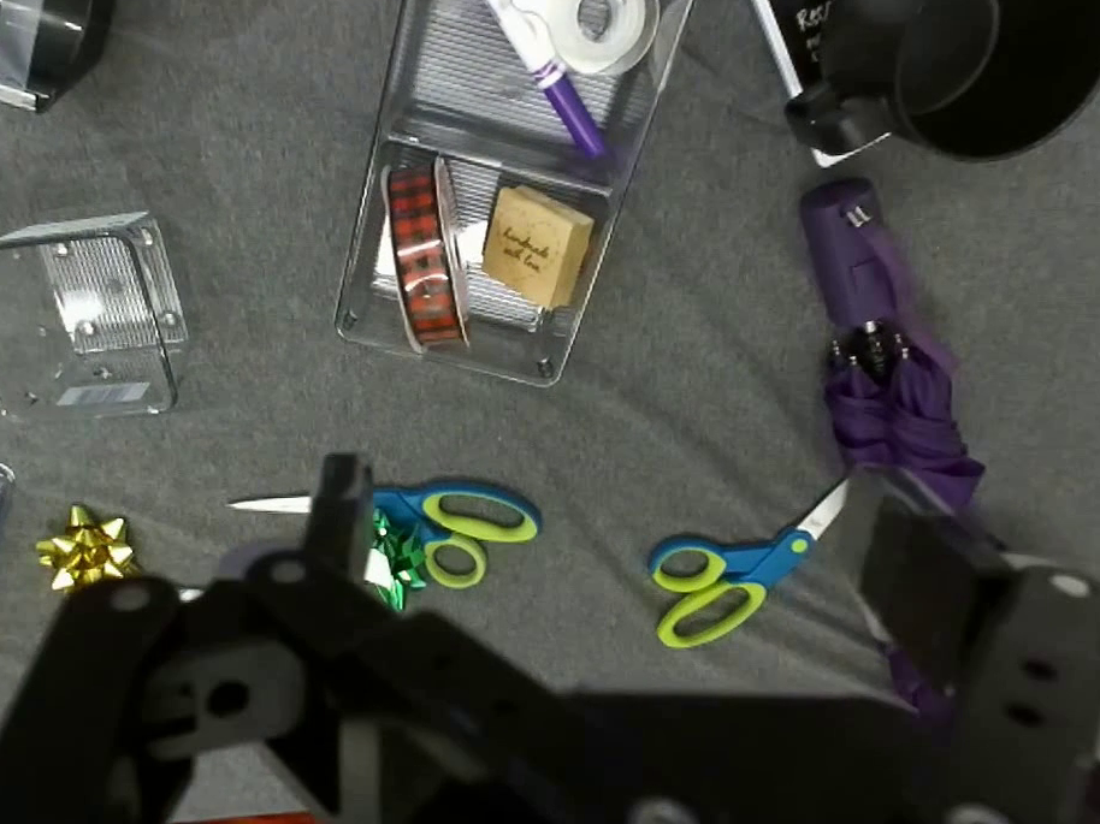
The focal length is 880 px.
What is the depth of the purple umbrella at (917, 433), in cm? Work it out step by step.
Real size ≈ 3.8 cm
Edges: (890, 444), (953, 420)
Size in pixels = sqrt((953 - 890)^2 + (444 - 420)^2) = 67 px
Distance from the camera = focal length * real size / size in pixels = 880 * 3.8 / 67 = 49.9 cm
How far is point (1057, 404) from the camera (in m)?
0.550
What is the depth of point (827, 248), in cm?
48.3
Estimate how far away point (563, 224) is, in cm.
45.7
